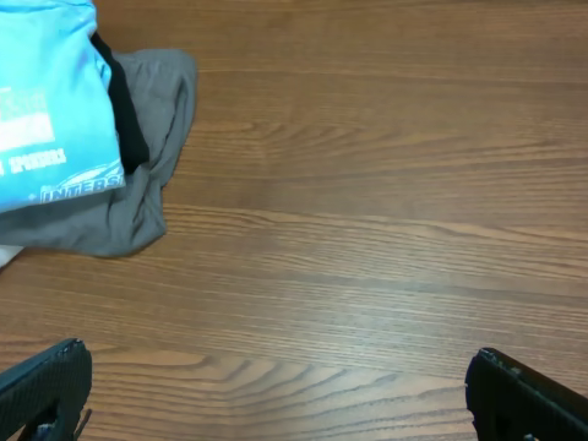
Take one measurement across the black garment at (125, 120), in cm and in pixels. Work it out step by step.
True span ~ 13.6 cm
Edge pixels: (107, 45), (137, 165)
Span in pixels = sqrt((137 - 107)**2 + (165 - 45)**2) = 124 px
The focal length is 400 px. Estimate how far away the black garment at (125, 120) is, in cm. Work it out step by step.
Distance = focal length * true span / span in pixels = 400 * 13.6 / 124 = 43.9 cm
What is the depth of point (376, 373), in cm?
37.8
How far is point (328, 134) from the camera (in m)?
0.493
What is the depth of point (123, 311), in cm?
40.9
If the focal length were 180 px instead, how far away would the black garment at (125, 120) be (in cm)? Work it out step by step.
Distance = focal length * true span / span in pixels = 180 * 13.6 / 124 = 19.7 cm
